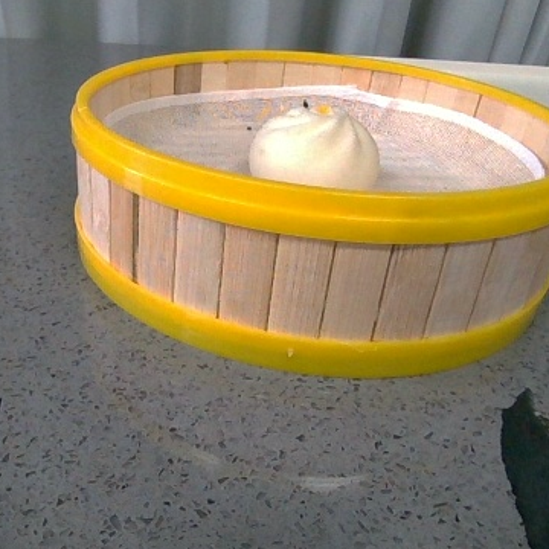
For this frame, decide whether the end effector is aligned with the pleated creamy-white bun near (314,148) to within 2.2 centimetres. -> No
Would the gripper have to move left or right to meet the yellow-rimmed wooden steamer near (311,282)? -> Right, as far as I can tell.
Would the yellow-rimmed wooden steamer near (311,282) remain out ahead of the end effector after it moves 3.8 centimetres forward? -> Yes
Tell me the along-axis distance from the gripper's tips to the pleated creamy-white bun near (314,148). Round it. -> 17 centimetres from the fingertips.
